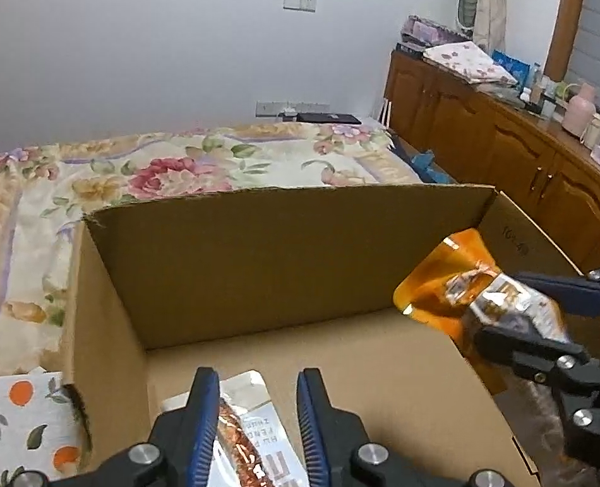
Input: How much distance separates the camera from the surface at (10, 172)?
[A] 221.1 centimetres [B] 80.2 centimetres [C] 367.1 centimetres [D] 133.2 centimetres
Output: [B] 80.2 centimetres
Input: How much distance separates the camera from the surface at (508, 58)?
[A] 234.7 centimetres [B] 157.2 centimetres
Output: [B] 157.2 centimetres
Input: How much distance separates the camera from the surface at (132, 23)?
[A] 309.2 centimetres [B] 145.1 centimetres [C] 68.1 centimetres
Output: [B] 145.1 centimetres
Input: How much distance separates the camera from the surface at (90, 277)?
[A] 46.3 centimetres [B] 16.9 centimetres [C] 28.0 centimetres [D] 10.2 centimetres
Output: [B] 16.9 centimetres
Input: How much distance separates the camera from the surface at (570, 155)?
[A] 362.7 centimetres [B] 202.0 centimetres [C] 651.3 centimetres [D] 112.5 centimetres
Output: [D] 112.5 centimetres
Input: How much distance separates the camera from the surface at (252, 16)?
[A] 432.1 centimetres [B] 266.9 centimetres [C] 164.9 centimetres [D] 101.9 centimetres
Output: [C] 164.9 centimetres
